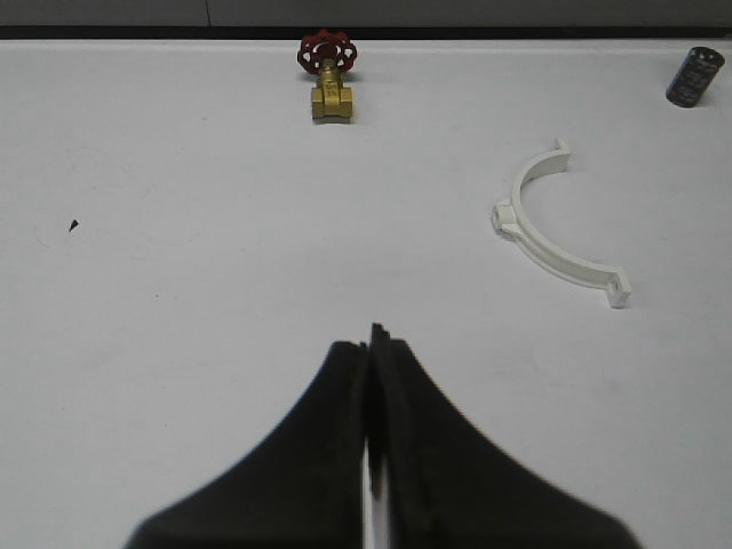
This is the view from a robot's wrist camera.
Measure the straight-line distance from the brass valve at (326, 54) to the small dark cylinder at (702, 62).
About 32.5 centimeters, straight-line.
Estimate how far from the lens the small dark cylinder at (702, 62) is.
Close to 48.7 centimeters.
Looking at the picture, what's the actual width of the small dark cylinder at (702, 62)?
I'd put it at 2.8 centimeters.
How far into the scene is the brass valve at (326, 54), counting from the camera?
49.3 centimeters.
